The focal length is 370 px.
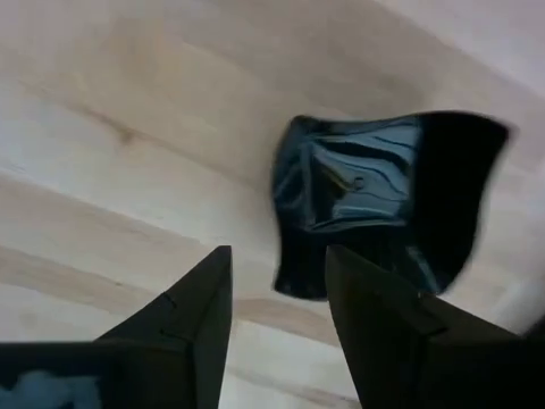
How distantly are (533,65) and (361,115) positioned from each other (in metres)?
0.074

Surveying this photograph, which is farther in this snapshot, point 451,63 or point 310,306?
point 310,306

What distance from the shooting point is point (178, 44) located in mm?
146

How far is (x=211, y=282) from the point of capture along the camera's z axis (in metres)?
0.079

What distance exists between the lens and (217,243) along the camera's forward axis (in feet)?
0.645

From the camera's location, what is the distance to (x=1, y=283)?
199mm

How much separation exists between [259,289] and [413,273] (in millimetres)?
85

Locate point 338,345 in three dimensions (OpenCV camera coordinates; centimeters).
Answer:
(4.3, 9.3, 24.6)

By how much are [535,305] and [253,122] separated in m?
0.212

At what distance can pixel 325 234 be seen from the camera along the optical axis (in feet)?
0.573

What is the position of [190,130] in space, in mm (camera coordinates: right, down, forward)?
(-37, -33, 164)

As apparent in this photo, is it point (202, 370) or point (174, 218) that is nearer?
point (202, 370)

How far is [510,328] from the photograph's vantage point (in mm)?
248

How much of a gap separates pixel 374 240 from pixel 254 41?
0.103 m

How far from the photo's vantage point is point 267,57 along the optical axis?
0.151 meters

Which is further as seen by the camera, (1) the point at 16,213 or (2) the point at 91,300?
(2) the point at 91,300

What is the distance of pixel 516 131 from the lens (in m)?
0.176

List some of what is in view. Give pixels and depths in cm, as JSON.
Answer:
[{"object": "square raised-rim black plate", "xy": [379, 194], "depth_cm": 17.0}]
